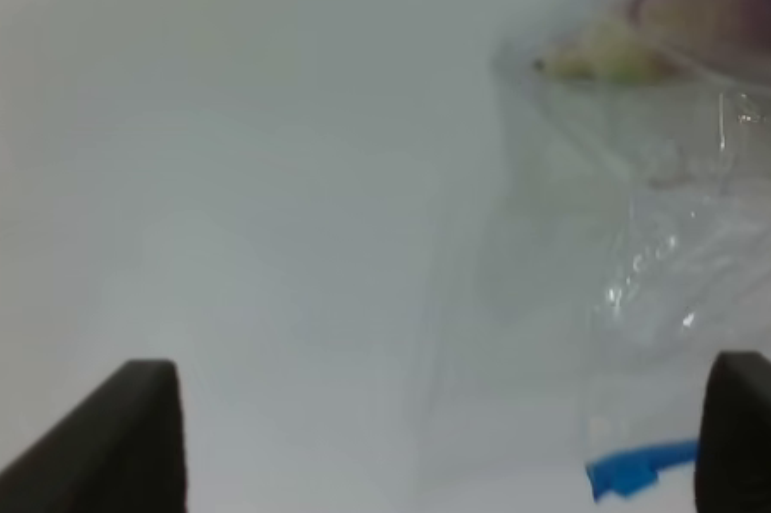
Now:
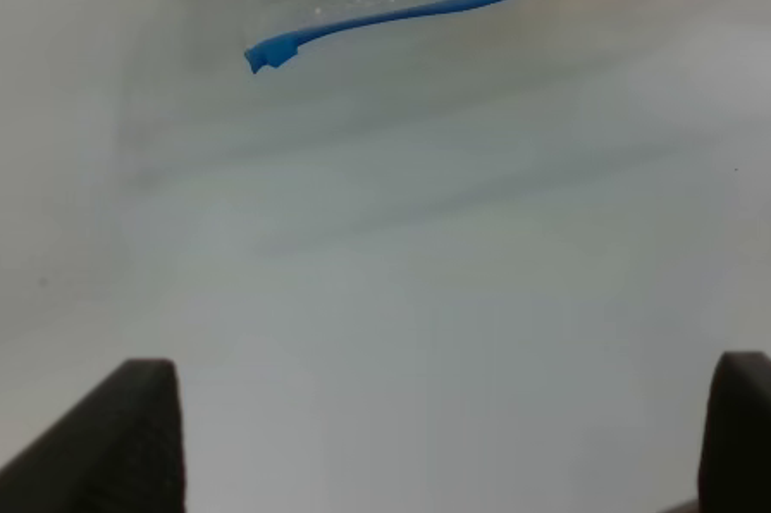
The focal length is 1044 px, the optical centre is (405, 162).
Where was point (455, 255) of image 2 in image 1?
out of view
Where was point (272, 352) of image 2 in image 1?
out of view
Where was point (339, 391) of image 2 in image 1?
out of view
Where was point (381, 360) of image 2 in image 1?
out of view
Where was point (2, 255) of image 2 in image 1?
out of view
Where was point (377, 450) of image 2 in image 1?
out of view
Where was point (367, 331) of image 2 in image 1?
out of view
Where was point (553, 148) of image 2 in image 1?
out of view
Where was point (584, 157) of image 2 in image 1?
out of view
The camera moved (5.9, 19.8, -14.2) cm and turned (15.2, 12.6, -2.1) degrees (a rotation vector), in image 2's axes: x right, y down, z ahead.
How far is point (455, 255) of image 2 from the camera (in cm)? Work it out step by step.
In image 1: out of view, so can't triangulate
Depth ≈ 38.7 cm
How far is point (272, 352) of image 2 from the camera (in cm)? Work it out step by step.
In image 1: out of view, so can't triangulate
Depth ≈ 36.2 cm
